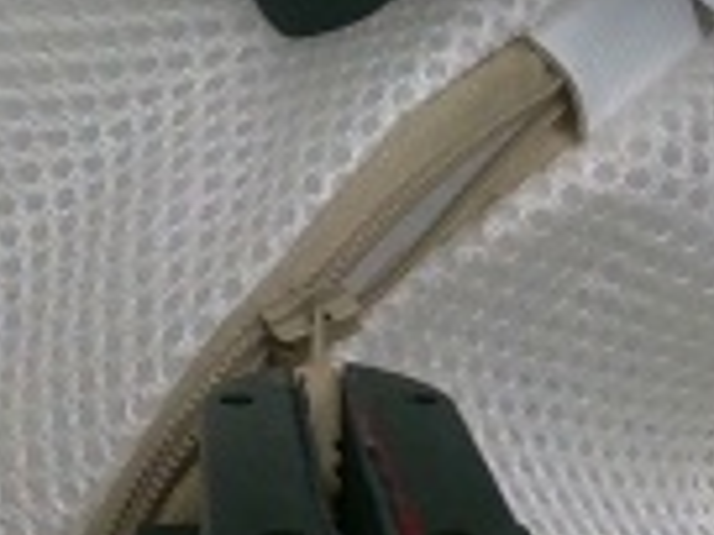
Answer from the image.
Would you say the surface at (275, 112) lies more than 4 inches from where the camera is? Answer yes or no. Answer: yes
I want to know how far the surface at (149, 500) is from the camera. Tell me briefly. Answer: The surface at (149, 500) sits about 4.4 inches away.
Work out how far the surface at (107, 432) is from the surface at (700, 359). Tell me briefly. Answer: Approximately 2.9 inches.
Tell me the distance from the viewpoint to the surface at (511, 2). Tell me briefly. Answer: I'd say 5.7 inches.
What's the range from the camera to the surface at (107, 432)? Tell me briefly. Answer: I'd estimate 4.7 inches.
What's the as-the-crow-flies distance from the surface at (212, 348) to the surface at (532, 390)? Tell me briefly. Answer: It's about 1.5 inches.
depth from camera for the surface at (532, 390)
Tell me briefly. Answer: About 5.3 inches.
